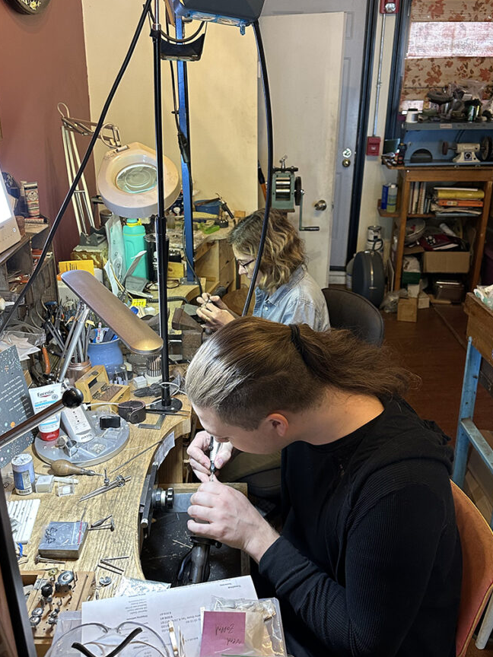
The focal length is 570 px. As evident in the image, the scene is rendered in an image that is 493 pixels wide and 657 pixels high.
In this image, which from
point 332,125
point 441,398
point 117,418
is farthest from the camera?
point 332,125

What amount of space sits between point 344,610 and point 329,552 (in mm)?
133

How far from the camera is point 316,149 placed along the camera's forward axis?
396 cm

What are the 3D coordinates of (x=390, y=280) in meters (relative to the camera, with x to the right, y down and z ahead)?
(1.16, -0.39, 4.53)

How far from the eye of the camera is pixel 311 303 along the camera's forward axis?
2.01 meters

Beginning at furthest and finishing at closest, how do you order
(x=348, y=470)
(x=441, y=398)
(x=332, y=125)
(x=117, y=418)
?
(x=332, y=125)
(x=441, y=398)
(x=117, y=418)
(x=348, y=470)

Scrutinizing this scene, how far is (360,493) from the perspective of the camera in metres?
1.02

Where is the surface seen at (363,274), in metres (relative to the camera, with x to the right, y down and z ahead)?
(0.82, -0.38, 3.96)

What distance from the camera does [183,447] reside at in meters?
2.06

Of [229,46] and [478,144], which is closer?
[229,46]

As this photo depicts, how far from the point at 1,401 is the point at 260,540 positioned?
29.8 inches

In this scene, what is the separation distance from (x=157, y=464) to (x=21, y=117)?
5.49ft

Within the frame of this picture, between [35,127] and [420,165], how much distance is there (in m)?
2.61

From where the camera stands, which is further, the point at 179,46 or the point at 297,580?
the point at 179,46

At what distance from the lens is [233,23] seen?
44.4 inches

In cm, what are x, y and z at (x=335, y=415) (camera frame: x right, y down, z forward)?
(17, 17, 111)

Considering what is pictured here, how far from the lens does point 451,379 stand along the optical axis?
134 inches

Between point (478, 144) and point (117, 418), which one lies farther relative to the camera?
point (478, 144)

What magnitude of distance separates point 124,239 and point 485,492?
1776mm

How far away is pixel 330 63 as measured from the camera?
12.1 ft

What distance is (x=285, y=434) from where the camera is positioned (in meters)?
1.09

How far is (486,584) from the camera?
1.04 metres

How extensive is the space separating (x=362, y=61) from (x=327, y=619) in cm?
401
